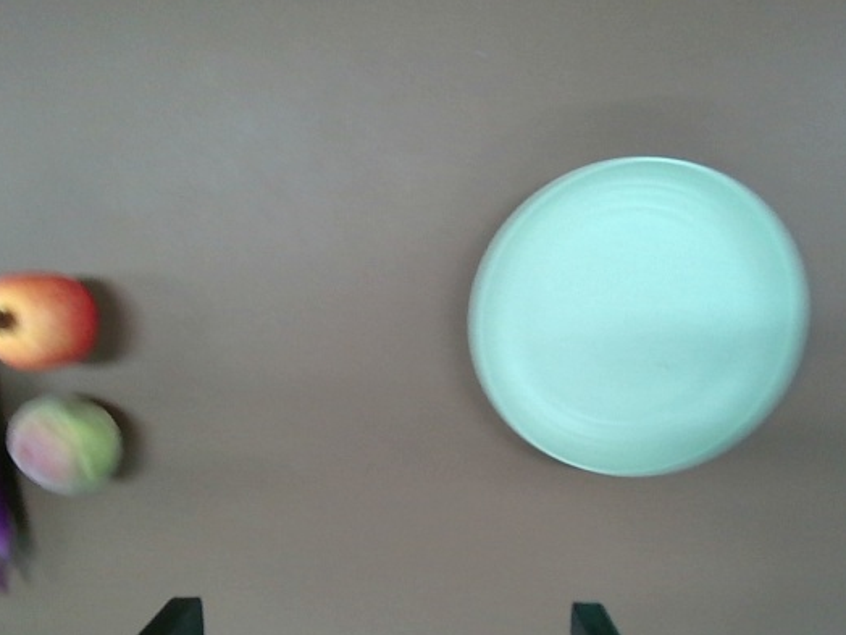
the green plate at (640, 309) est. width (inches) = 9.2
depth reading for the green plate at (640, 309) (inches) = 17.7
